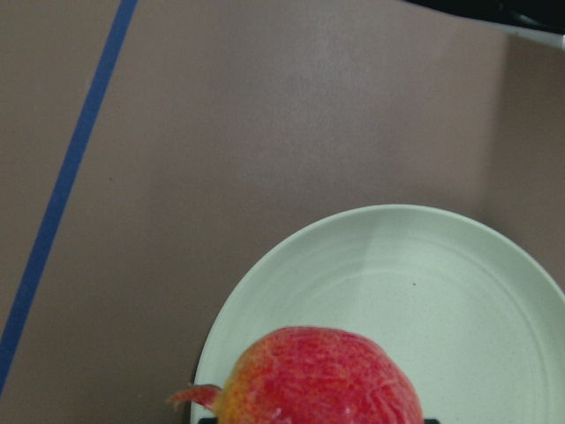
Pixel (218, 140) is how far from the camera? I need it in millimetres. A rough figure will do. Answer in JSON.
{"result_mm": 258}
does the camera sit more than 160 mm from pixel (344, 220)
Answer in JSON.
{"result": true}
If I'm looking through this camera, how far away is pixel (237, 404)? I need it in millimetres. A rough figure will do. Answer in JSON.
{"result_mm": 170}
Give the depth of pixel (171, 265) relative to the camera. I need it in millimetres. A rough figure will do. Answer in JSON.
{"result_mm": 247}
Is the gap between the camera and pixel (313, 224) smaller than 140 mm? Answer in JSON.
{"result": false}
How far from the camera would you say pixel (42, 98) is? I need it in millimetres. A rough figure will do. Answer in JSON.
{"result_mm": 252}
